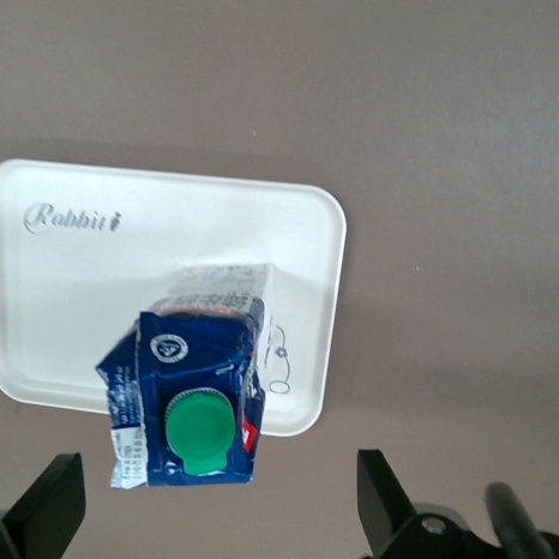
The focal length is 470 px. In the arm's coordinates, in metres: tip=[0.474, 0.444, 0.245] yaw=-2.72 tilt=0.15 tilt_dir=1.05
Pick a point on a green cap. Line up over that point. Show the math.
Green cap: pixel (198, 414)
Going straight down, the gripper lands at: (240, 395)
Gap right in the picture: about -0.016 m
Gap up in the picture: about -0.002 m
Picture right, in the arm's axes = (cos(yaw), sin(yaw)) = (cos(-2.72), sin(-2.72)) = (-0.912, -0.409)
Picture up, in the arm's axes = (-sin(yaw), cos(yaw)) = (0.409, -0.912)
Move = gap right * picture right + gap up * picture up = -0.016 * (-0.912, -0.409) + (-0.002) * (0.409, -0.912) = (0.014, 0.008) m
New position = tip + move = (0.474, 0.444) + (0.014, 0.008) = (0.488, 0.452) m
Length of the move = sqrt(0.014^2 + 0.008^2) = 0.016 m
Lined up already (within 0.02 m)? 0.016 < 0.02, so yes
